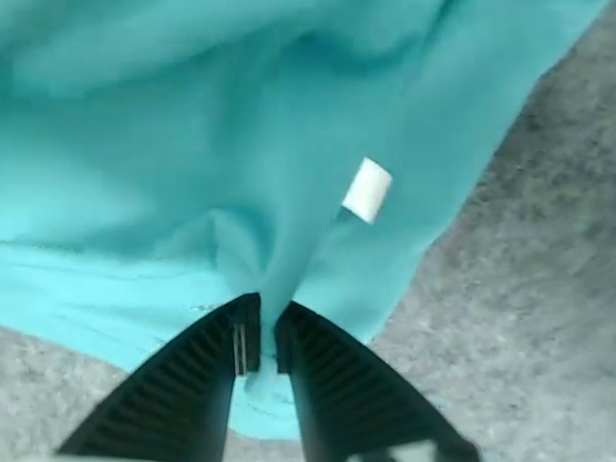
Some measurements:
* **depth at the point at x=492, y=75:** 126 millimetres
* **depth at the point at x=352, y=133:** 128 millimetres
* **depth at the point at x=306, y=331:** 116 millimetres
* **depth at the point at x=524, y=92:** 129 millimetres
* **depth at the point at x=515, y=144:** 144 millimetres
